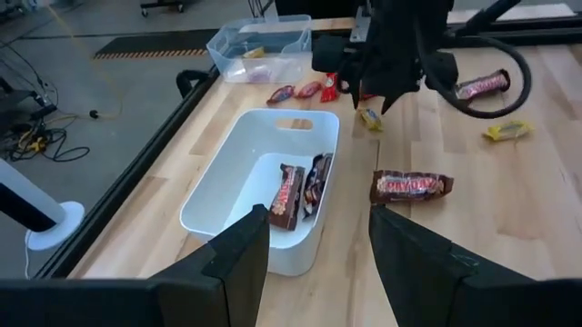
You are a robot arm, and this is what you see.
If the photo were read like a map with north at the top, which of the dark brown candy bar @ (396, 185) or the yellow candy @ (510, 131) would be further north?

the yellow candy

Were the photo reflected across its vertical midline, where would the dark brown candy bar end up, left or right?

left

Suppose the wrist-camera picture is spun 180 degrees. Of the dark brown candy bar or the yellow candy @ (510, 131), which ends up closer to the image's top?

the dark brown candy bar

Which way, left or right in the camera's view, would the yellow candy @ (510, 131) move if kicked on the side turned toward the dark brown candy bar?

right

